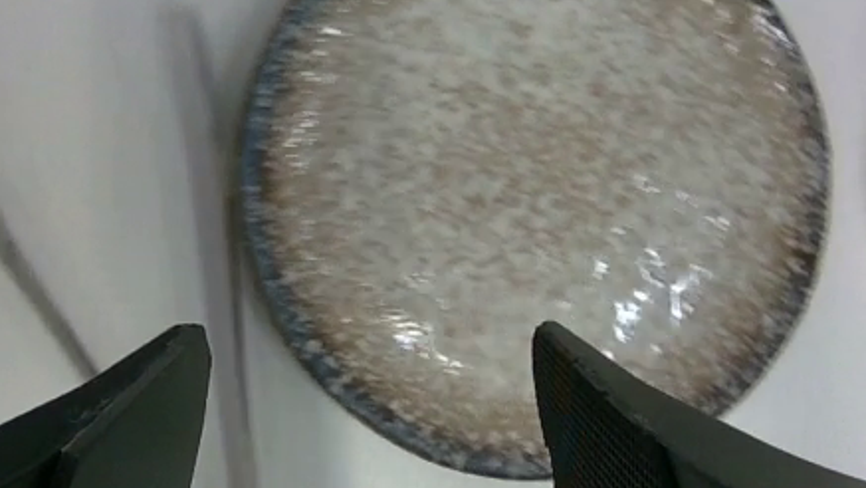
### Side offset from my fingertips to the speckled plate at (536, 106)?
About 3.2 inches to the right, I think.

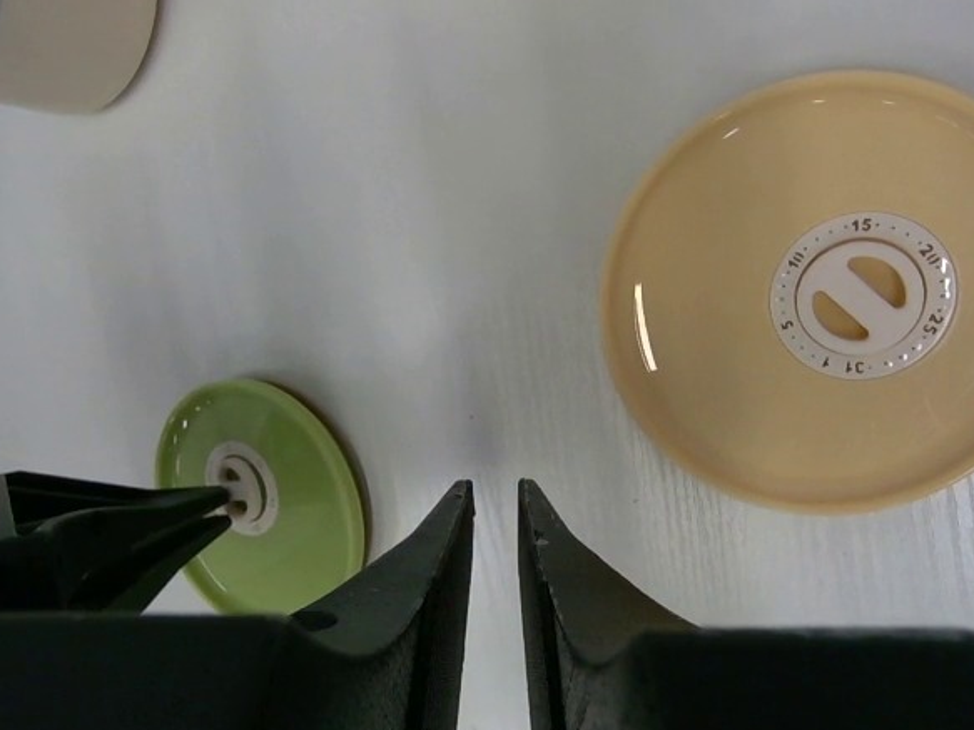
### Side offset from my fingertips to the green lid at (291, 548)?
About 3.5 inches to the left, I think.

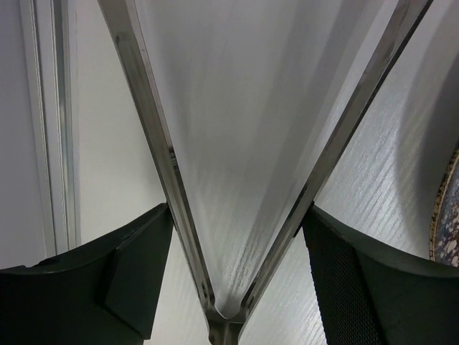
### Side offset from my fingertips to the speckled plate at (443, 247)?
About 3.6 inches to the right, I think.

